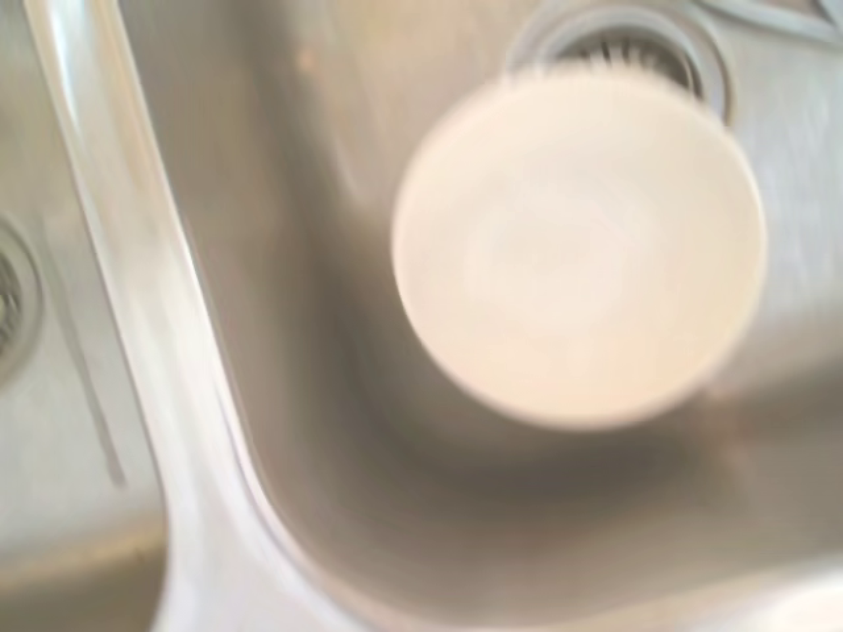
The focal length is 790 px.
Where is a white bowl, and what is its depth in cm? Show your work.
Position in the image: (581, 237)
Endpoints: (393, 247), (764, 247)
Span in the image = 764 − 393 = 371 px
True span ≈ 15.4 cm
Distance = focal length × true span ÷ span in the image = 790 × 15.4 ÷ 371 = 32.8 cm
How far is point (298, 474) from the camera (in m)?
0.268
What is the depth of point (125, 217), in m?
0.240
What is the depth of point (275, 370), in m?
0.288
